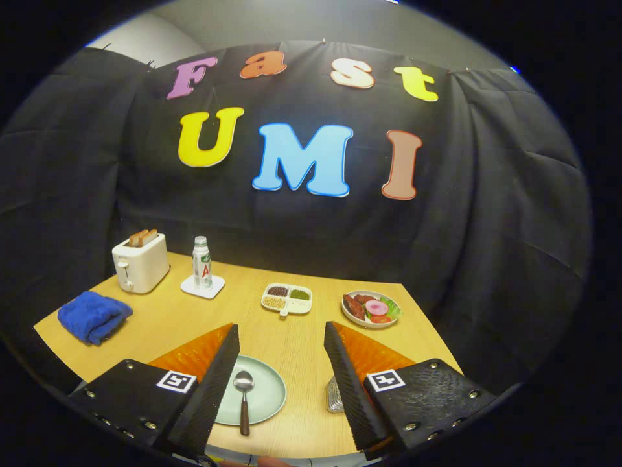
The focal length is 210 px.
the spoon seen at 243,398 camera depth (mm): 252
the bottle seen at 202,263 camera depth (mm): 587
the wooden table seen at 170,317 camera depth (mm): 448
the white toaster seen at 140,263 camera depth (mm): 486
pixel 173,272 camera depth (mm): 700
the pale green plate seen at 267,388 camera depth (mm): 294
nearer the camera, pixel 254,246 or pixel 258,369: pixel 258,369
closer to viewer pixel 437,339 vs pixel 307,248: pixel 437,339
